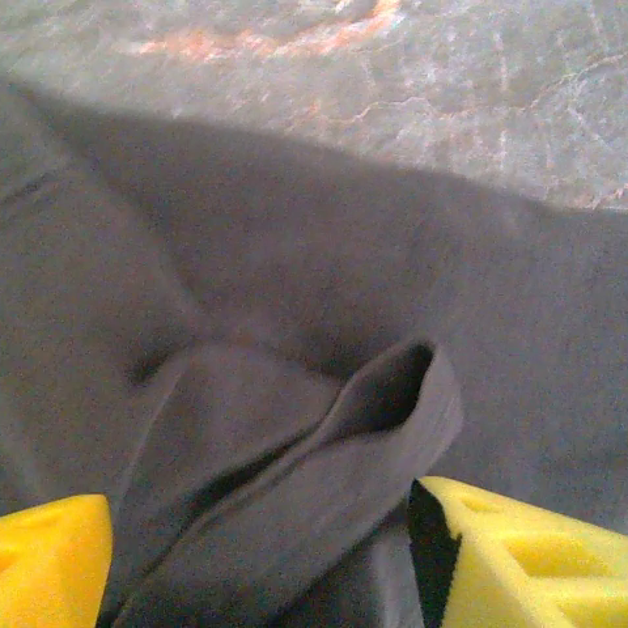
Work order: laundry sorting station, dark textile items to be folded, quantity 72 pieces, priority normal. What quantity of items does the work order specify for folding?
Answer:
72 pieces
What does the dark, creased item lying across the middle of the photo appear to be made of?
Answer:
Woven or knitted fabric
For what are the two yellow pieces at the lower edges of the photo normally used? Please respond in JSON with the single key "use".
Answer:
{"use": "gripping and picking up objects"}
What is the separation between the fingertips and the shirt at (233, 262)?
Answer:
Close to 10.4 cm.
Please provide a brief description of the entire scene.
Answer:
A dark grey piece of cloth lies in loose folds on a pale grey, stone-like surface marked with veins and an orange-pink streak. Two yellow gripper fingers reach in from the lower left and lower right corners.
